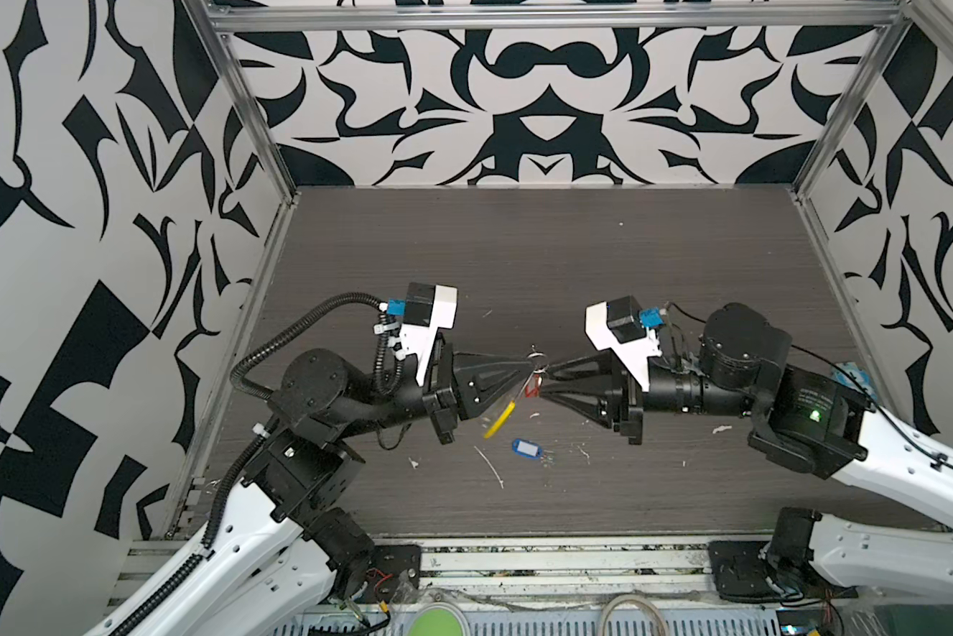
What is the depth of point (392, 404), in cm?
52.0
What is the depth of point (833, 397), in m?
0.48
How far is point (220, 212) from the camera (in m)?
1.02
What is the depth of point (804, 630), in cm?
72.8
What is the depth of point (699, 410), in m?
0.52
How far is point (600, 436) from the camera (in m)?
0.88
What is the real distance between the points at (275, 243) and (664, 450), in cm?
89.9
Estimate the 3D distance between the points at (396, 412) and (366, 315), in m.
0.10
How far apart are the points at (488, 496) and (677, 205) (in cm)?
73.5
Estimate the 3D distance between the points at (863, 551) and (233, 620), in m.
0.67
